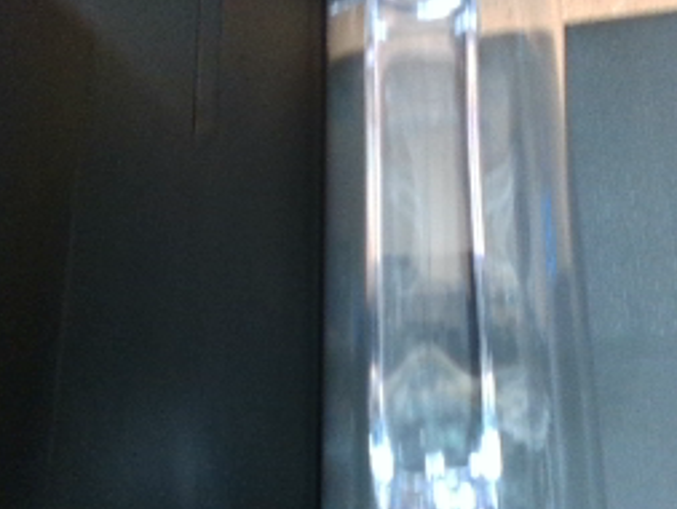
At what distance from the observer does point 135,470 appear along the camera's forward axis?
12.8cm

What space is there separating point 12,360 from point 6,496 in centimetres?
1.7

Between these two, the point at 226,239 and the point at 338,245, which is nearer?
the point at 226,239

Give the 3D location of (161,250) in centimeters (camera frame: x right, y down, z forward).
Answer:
(-3.1, -0.1, 14.3)

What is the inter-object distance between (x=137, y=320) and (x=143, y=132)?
1.30 inches

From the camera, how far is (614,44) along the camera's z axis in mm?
462

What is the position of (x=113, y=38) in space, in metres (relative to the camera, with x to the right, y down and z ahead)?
(-0.037, -0.035, 0.136)

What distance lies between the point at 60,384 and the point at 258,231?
8.3 cm

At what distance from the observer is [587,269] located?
1.401 ft

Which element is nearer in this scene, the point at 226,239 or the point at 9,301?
the point at 9,301

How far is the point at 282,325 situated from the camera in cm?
19.8

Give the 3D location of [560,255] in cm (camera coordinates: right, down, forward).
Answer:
(11.7, 0.1, 43.1)

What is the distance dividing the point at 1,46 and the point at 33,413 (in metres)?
0.048

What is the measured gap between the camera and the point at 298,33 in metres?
0.238

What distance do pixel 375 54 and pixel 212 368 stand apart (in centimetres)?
9.4

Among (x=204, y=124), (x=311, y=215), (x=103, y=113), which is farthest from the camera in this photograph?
(x=311, y=215)

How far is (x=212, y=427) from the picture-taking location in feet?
0.514

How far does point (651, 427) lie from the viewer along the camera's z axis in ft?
1.302

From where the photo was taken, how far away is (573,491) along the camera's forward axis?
0.396 m

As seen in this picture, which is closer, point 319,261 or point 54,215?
point 54,215

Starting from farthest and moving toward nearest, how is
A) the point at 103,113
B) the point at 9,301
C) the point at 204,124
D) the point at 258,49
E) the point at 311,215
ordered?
the point at 311,215 → the point at 258,49 → the point at 204,124 → the point at 103,113 → the point at 9,301

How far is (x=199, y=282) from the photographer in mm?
156

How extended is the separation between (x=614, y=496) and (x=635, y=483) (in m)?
0.012
